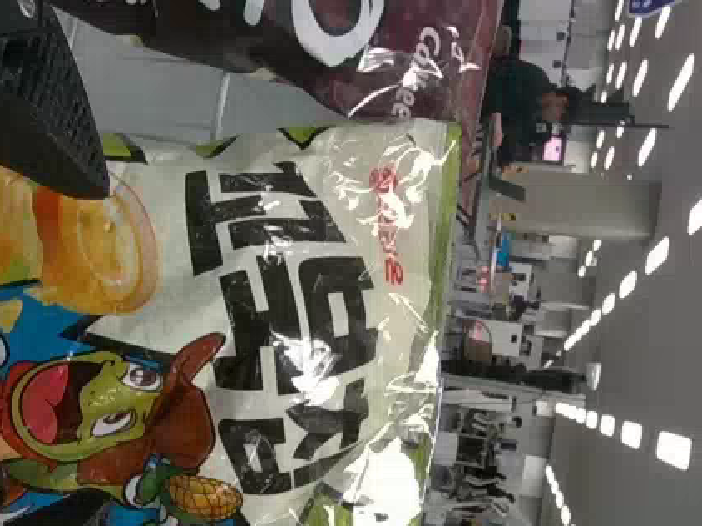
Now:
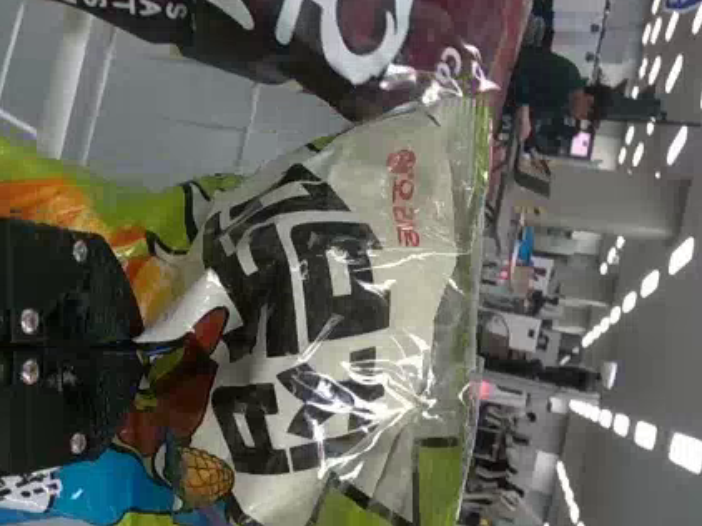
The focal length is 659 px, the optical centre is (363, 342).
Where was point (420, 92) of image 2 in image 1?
[399, 74]
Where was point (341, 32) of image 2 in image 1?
[314, 11]
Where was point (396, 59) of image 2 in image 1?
[373, 39]
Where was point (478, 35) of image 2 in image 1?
[456, 14]
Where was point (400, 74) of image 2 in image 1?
[377, 55]
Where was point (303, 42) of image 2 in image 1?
[274, 22]
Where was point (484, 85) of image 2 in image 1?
[464, 66]
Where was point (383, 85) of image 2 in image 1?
[359, 67]
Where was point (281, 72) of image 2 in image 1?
[251, 59]
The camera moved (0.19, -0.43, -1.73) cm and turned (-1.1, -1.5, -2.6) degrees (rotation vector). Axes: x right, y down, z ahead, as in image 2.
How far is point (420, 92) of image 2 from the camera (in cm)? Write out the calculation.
In image 1: (399, 74)
Lens distortion: small
With the camera's turn undone = (399, 74) rotated by (1.1, 1.5, 2.6) degrees = (429, 61)
Shift in y = 61 − 92 = -31 px
Pixels from centre = 61 − 342 = -281 px
Depth = (focal length × move down − pixels from centre × move ahead) / shift = (659 × (-0.43) − (-281) × (-1.73)) / (-31) = (-283.37 − 486.13) / (-31) = -769.5 / (-31) = 24.8 cm
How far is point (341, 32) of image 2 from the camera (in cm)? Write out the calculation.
In image 1: (314, 11)
Lens distortion: small
With the camera's turn undone = (314, 11) rotated by (1.1, 1.5, 2.6) degrees = (346, -6)
Shift in y = -6 − 32 = -38 px
Pixels from centre = -6 − 342 = -348 px
Depth = (focal length × move down − pixels from centre × move ahead) / shift = (659 × (-0.43) − (-348) × (-1.73)) / (-38) = (-283.37 − 602.04) / (-38) = -885.41 / (-38) = 23.3 cm
